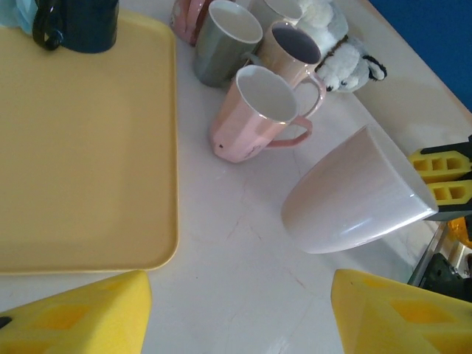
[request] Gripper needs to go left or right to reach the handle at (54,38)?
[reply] The handle at (54,38) is positioned to the gripper's left.
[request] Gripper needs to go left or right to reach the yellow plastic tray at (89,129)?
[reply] The yellow plastic tray at (89,129) is positioned to the gripper's left.
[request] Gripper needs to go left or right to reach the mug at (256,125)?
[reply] The mug at (256,125) is positioned to the gripper's right.
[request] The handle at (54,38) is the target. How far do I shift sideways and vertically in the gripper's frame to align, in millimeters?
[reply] The alignment correction needed for the handle at (54,38) in the gripper frame is 225 mm to the left and 72 mm up.
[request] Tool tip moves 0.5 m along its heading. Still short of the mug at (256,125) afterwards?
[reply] No
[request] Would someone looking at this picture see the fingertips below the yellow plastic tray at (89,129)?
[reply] Yes.
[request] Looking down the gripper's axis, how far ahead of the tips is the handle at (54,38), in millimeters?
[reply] The forward distance from the fingertips along the tool axis to the handle at (54,38) is 317 mm.
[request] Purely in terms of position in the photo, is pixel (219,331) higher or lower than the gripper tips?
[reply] Pixel (219,331) is lower in the photo.
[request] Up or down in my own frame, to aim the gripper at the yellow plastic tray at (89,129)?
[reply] In the tool frame, the vertical direction toward the yellow plastic tray at (89,129) is down.
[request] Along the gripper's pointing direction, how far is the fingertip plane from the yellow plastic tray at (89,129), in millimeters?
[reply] Measured along the approach axis, the fingertips are short of the yellow plastic tray at (89,129) by 252 mm.
